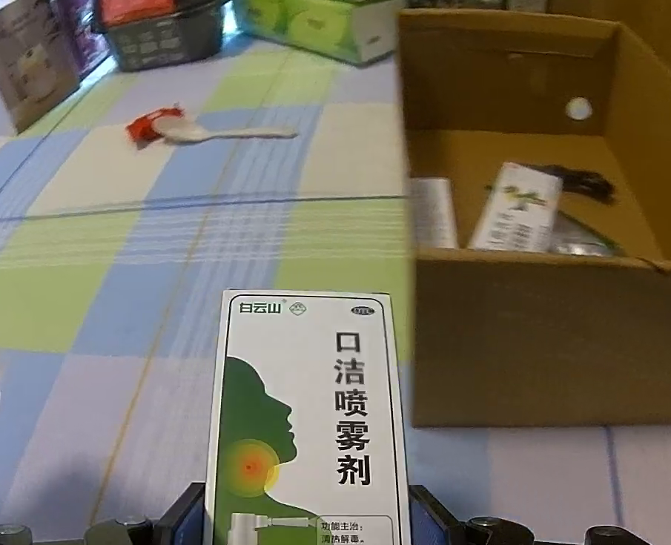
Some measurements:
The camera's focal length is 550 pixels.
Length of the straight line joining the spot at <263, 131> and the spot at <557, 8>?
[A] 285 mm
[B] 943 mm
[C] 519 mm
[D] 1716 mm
C
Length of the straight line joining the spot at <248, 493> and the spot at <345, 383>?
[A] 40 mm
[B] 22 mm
A
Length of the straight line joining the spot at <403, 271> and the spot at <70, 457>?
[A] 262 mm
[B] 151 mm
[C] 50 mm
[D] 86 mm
A
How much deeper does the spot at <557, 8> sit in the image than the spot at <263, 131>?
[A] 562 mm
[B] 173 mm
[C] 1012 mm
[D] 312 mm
B
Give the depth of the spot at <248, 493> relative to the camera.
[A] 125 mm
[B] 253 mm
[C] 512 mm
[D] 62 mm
A
